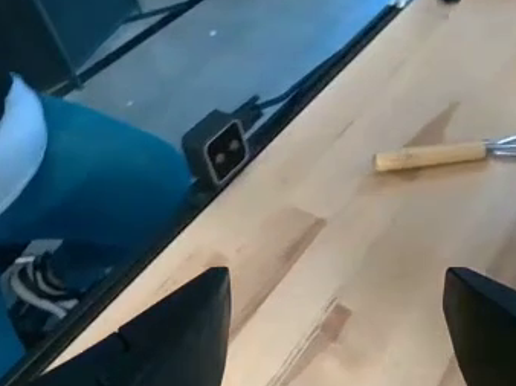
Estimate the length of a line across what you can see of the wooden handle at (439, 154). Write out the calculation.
Actual size ≈ 9.6 cm
Opposite edges: (374, 162), (486, 149)
Apparent size = √((486 − 374)² + (162 − 149)²) = 113 px
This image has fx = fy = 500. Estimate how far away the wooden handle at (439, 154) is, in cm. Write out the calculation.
Distance from the camera = focal length × actual size / apparent size = 500 × 9.6 / 113 = 42.5 cm
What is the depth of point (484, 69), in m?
0.498
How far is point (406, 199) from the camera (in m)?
0.401
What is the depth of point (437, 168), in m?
0.418
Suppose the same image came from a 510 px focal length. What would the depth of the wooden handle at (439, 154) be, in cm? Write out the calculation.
Distance from the camera = focal length × actual size / apparent size = 510 × 9.6 / 113 = 43.3 cm
